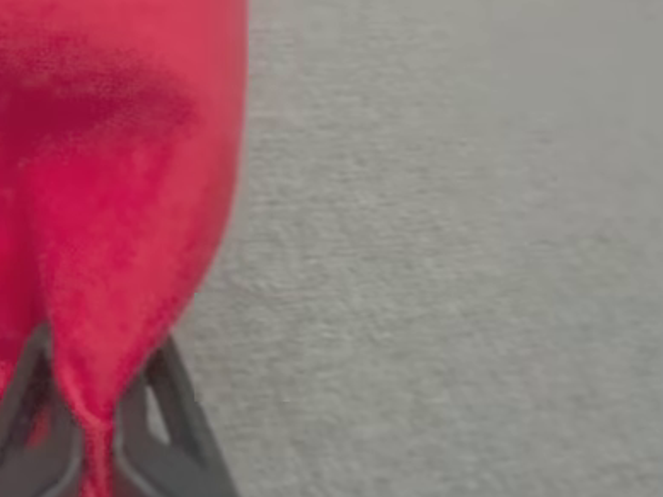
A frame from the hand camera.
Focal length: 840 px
How far away does the spot at (474, 445) sit from the point where this was shot? Use cm. A rough figure will do. -> about 16cm
Estimate depth: the spot at (544, 102). Use cm. A rough figure will do. -> about 24cm
If I'm looking through this camera, how far away is the spot at (433, 388)? Use cm. A rough figure will do. -> about 17cm
Estimate the distance from the camera to the spot at (426, 254). Use cm. A rough figure will do. -> about 19cm
In terms of depth, which comes first from the camera: the spot at (397, 51) or the spot at (391, 439)? -> the spot at (391, 439)
Checking: how far is the spot at (474, 269) from my camera right now? Use cm. A rough figure will do. -> about 19cm
